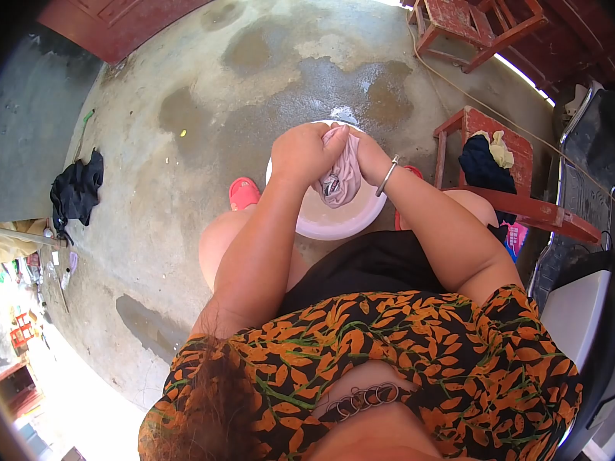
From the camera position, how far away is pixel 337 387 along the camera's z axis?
0.570 ft

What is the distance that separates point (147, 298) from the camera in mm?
868

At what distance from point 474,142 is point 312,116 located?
54.5cm

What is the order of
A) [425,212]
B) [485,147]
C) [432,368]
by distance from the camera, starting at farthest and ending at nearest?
[485,147] > [425,212] > [432,368]

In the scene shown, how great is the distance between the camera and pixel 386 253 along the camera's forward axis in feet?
1.493

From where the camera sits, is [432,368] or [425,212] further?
[425,212]

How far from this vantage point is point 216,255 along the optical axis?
31.8 centimetres

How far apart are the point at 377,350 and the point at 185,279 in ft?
2.790

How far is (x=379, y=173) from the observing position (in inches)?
12.76

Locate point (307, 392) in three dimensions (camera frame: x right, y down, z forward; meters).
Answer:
(-0.002, 0.135, 0.164)

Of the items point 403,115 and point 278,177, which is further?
point 403,115

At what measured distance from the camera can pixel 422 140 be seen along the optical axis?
29.62 inches

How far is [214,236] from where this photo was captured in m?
0.324

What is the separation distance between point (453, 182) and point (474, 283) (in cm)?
66.5

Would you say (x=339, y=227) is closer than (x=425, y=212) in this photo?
No

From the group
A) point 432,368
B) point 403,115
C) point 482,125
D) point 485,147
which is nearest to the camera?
point 432,368

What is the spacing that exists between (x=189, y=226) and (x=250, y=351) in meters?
0.741

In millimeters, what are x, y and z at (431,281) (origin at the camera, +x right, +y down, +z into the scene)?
(202, 83, 343)

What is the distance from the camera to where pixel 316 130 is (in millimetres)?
304

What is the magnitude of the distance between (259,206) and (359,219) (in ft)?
1.529

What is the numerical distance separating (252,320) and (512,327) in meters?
0.285

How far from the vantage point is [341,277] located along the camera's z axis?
415 millimetres

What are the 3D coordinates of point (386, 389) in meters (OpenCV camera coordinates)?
(0.066, 0.138, 0.162)
